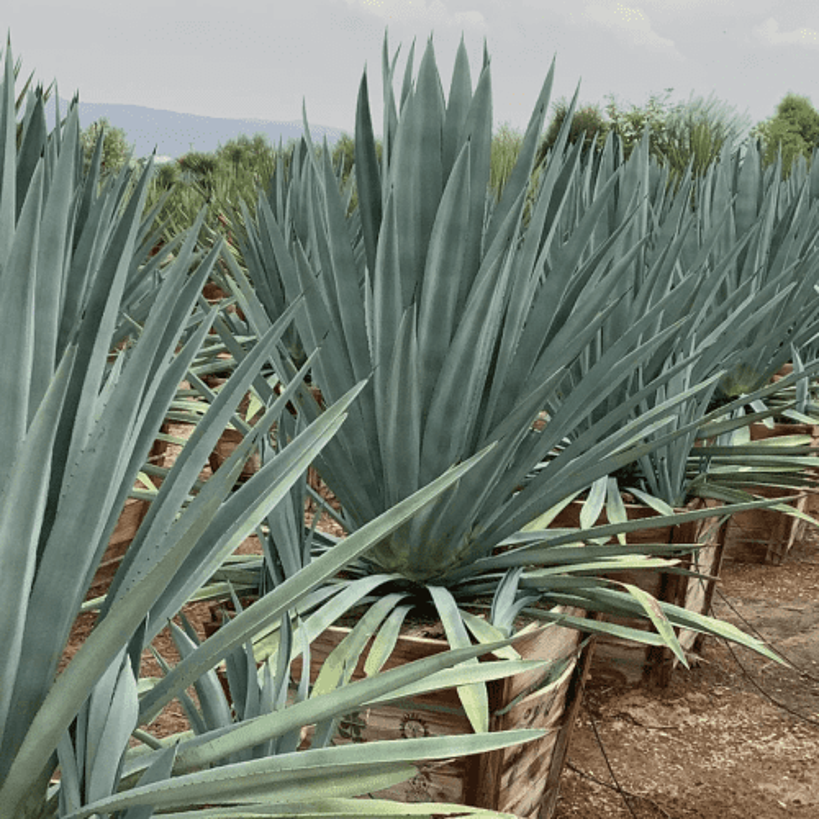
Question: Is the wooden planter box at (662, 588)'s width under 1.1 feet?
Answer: no

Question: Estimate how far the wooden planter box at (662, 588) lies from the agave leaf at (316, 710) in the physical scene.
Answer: Close to 6.9 feet.

